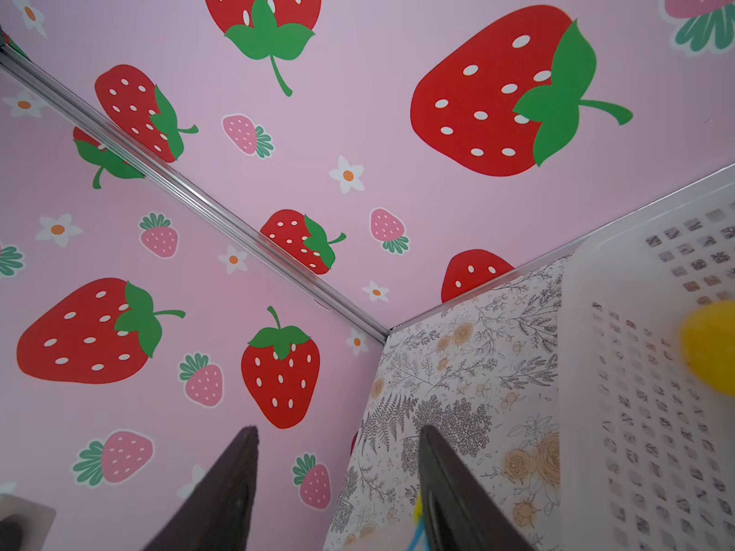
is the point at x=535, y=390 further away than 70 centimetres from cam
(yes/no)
no

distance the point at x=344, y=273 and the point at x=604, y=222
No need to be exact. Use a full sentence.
The distance separating the point at x=344, y=273 and the point at x=604, y=222 is roughly 44 centimetres.

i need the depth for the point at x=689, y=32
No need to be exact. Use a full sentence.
The range from the camera to the point at x=689, y=32 is 29 centimetres.

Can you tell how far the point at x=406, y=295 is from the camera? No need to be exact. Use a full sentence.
The camera is separated from the point at x=406, y=295 by 66 centimetres.

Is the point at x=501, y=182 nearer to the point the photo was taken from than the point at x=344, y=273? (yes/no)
yes

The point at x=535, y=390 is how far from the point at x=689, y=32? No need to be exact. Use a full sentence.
The real-world distance between the point at x=689, y=32 and the point at x=535, y=390 is approximately 34 centimetres.

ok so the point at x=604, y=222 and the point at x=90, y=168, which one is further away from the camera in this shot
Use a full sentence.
Depth comparison of the point at x=604, y=222 and the point at x=90, y=168: the farther is the point at x=90, y=168.

